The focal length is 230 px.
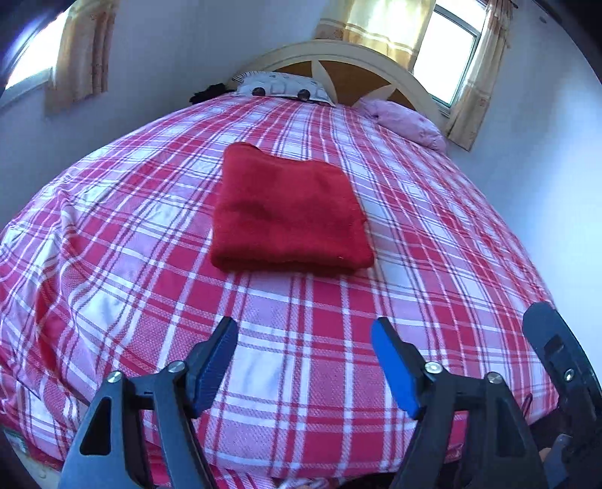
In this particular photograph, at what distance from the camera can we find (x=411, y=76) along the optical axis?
3.591 feet

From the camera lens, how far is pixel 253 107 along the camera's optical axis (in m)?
0.74

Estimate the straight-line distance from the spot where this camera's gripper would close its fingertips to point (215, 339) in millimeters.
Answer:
56

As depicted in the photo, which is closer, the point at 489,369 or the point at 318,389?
the point at 318,389

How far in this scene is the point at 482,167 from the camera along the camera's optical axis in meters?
1.42

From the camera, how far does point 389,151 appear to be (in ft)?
2.36

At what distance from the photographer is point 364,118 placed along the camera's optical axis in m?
1.12

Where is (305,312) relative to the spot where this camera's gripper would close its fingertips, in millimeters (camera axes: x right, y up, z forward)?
(3, -13, 81)

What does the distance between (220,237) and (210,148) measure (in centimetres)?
30.2

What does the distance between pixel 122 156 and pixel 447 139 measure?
1.93 meters

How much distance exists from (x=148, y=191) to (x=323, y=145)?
455 mm

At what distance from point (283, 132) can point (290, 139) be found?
60 mm

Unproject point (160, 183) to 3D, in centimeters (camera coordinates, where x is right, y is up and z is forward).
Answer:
(-22.0, 11.9, 29.5)

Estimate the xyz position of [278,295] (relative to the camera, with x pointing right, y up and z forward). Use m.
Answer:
(-0.023, -0.033, 0.217)

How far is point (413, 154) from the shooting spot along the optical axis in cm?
81.8

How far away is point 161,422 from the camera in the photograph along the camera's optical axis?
0.04 m

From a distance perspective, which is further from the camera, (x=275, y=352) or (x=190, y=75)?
(x=190, y=75)

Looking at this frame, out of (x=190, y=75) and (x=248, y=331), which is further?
(x=190, y=75)

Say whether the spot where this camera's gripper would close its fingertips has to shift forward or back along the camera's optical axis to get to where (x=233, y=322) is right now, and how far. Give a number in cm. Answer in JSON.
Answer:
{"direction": "back", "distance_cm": 2.7}

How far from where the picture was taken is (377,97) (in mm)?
1266

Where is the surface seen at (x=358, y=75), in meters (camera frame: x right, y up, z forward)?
(0.373, 1.256, 1.179)

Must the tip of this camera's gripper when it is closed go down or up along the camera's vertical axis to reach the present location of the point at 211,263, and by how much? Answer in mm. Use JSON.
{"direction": "up", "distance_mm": 32}

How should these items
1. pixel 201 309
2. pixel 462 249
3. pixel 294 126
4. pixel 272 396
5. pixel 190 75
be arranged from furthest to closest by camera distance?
pixel 190 75, pixel 294 126, pixel 462 249, pixel 201 309, pixel 272 396

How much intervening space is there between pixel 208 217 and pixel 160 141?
1.051ft

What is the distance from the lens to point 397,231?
13.90 inches

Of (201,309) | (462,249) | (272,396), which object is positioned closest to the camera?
(272,396)

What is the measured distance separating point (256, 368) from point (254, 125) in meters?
0.62
